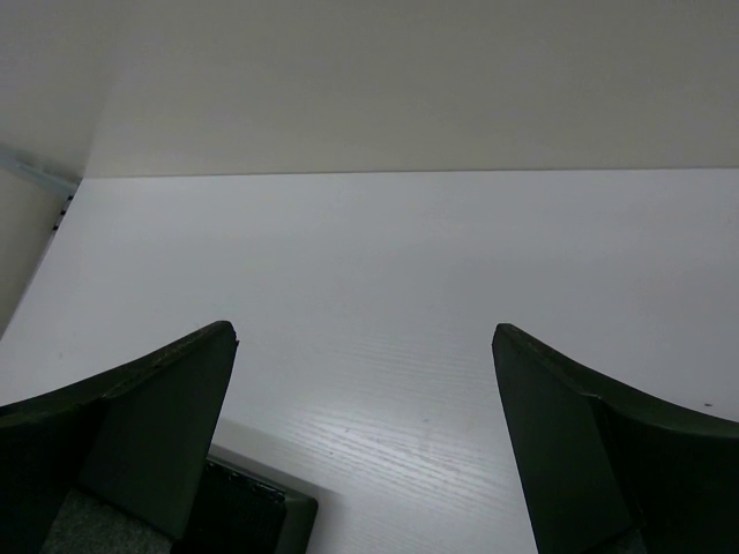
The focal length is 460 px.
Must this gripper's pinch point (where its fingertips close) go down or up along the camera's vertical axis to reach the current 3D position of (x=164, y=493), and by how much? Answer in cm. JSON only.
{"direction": "down", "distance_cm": 3.1}

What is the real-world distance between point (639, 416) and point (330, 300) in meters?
0.396

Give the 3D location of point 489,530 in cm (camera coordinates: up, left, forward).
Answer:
(-18.7, -8.0, 32.7)

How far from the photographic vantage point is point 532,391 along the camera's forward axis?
110 mm

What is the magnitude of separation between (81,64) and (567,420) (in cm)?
52.2

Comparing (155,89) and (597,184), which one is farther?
(155,89)

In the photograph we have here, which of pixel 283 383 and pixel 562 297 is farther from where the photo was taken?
pixel 283 383

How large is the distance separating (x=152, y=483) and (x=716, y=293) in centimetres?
37.1

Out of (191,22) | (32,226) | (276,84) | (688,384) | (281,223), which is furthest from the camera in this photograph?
(32,226)

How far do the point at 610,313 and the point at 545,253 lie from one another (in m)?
0.071

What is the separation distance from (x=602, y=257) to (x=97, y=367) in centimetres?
59.0

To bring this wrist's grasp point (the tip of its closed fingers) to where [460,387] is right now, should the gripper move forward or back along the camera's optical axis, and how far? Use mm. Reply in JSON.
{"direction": "forward", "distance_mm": 225}

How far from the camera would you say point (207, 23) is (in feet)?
1.106

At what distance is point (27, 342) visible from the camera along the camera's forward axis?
65.4cm

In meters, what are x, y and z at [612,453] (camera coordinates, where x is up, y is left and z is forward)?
(-0.029, -0.038, 0.073)

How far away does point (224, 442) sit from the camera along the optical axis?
0.447 meters

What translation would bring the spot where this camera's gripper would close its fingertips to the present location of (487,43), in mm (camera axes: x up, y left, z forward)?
(169, -76, 144)

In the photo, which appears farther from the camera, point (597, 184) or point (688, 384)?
point (597, 184)

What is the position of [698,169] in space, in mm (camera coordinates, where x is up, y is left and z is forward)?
(84, -256, 360)

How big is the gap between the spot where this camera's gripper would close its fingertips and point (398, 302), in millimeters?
277

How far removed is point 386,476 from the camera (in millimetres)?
372

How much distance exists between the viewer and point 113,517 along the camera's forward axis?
0.084 metres

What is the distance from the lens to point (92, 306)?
0.618 metres

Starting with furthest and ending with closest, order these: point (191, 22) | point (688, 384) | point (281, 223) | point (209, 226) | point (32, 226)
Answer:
point (32, 226), point (209, 226), point (281, 223), point (191, 22), point (688, 384)

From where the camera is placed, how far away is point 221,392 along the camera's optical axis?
0.452 feet

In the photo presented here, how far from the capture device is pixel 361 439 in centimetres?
39.2

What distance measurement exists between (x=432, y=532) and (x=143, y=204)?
57.7 cm
